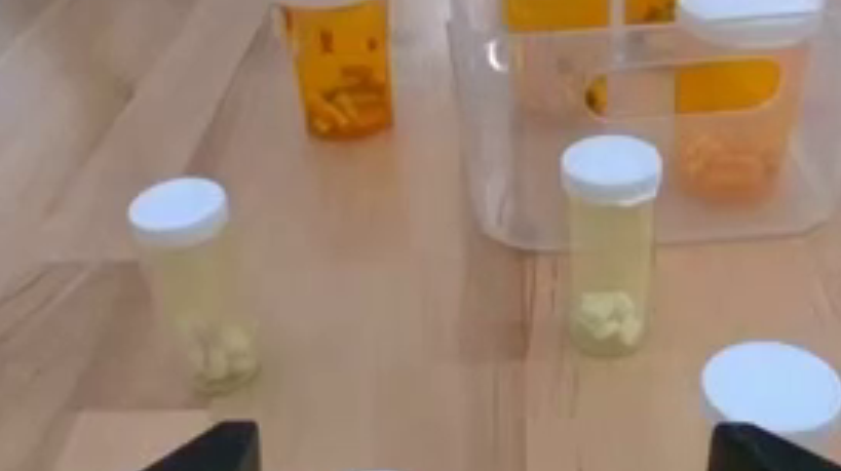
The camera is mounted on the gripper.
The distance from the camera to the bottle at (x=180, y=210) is 264 millimetres.
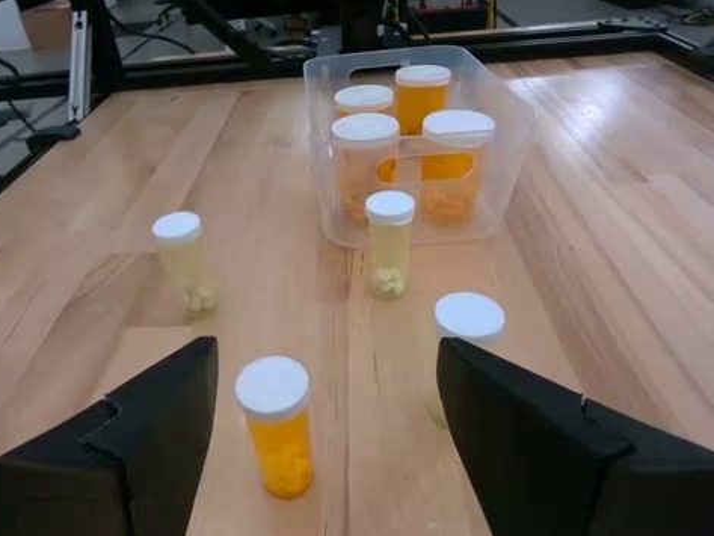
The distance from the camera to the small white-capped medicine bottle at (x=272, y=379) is 166 millimetres.
